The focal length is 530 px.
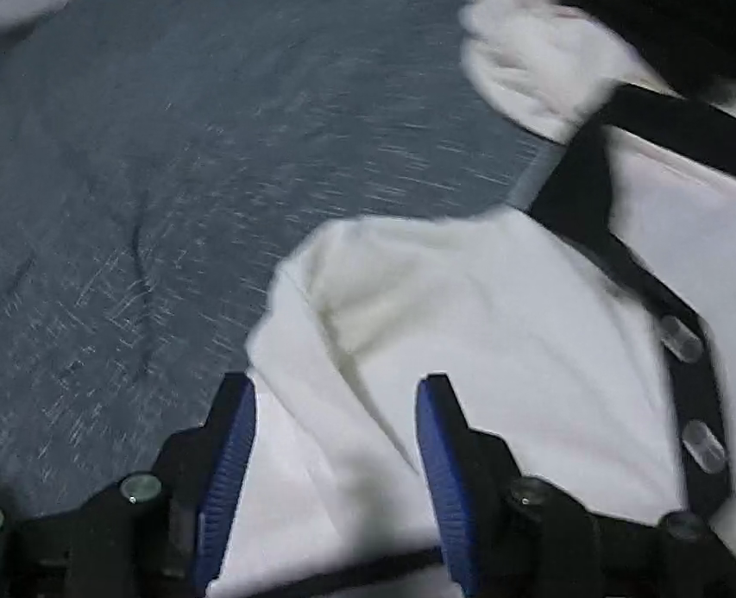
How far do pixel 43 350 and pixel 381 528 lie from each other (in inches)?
8.27

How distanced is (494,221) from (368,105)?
12.1 cm

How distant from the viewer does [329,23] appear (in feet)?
1.142

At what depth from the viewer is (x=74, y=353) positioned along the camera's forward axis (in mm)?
245

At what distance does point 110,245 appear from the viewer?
284 mm

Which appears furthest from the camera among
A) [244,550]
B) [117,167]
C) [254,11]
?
[254,11]

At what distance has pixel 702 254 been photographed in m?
0.171

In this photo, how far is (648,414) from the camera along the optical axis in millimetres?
152

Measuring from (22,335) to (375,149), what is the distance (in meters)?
0.229

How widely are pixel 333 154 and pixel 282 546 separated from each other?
0.621 feet

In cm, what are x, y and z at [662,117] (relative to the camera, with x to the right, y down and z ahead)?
(13.5, -7.8, 20.3)

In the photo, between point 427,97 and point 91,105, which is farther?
point 91,105

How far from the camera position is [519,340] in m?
0.177

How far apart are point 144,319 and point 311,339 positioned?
0.106m

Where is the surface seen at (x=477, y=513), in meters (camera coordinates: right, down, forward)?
(0.018, 0.035, 0.080)

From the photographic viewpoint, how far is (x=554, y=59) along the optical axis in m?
0.241

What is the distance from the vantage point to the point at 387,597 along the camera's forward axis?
0.147 metres

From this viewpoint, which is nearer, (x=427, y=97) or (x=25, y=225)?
(x=427, y=97)

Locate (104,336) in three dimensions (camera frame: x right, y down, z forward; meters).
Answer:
(-0.133, 0.021, 0.246)

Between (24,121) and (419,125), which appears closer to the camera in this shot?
(419,125)

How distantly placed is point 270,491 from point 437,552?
0.061m

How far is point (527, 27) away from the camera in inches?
9.88

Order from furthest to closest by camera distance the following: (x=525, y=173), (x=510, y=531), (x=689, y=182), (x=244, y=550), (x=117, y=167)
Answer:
1. (x=117, y=167)
2. (x=525, y=173)
3. (x=689, y=182)
4. (x=244, y=550)
5. (x=510, y=531)
